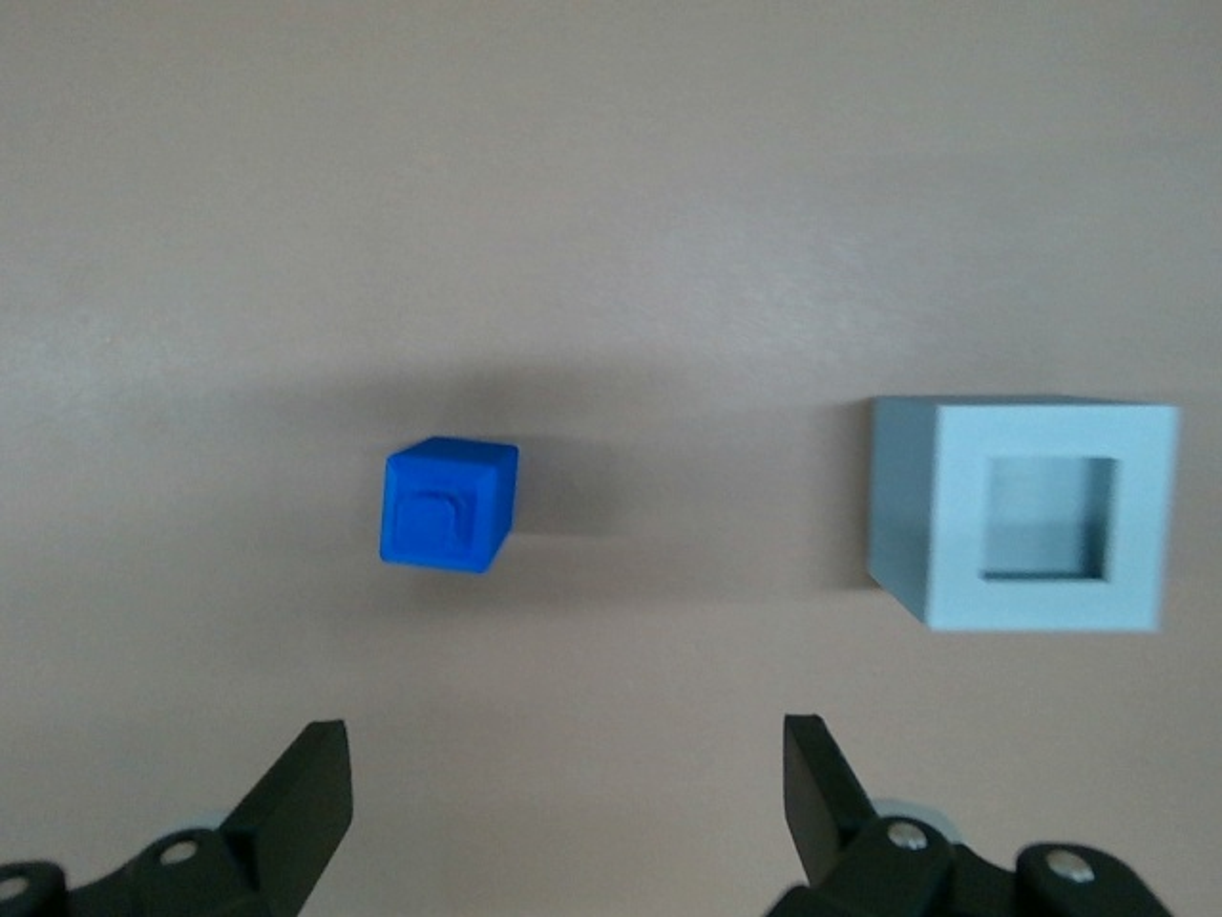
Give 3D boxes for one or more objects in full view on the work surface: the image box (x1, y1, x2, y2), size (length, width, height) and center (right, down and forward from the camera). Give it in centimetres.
1. blue cube: [380, 437, 517, 573]; [4.9, 4.8, 7.5]; [-6.8, 1.7, 33.6] cm
2. light blue box: [869, 395, 1178, 630]; [10.0, 9.3, 7.9]; [17.3, 1.9, 32.7] cm

